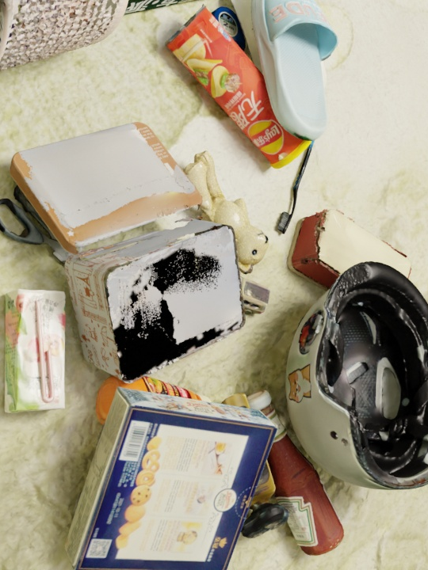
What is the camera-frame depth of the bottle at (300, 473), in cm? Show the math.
Edges: (253, 393), (327, 552)
Real size parallel to the image plane ≈ 21.2 cm
Size in pixels = √((327 - 253)² + (552 - 393)²) = 175 px
Focal length ≈ 730 px
Distance = focal length · real size / size in pixels = 730 · 21.2 / 175 = 88.4 cm
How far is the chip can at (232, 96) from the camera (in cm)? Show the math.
Edges: (184, 24), (299, 155)
Real size parallel to the image plane ≈ 22.3 cm
Size in pixels = √((299 - 184)² + (155 - 24)²) = 174 px
Distance = focal length · real size / size in pixels = 730 · 22.3 / 174 = 93.6 cm
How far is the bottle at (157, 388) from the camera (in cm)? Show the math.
Edges: (97, 420), (198, 394)
Real size parallel to the image plane ≈ 11.5 cm
Size in pixels = √((198 - 97)² + (420 - 394)²) = 104 px
Distance = focal length · real size / size in pixels = 730 · 11.5 / 104 = 80.7 cm
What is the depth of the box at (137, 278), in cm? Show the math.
Edges: (88, 133), (179, 359)
Real size parallel to the image plane ≈ 26.1 cm
Size in pixels = √((179 - 88)² + (359 - 133)²) = 244 px
Distance = focal length · real size / size in pixels = 730 · 26.1 / 244 = 78.1 cm
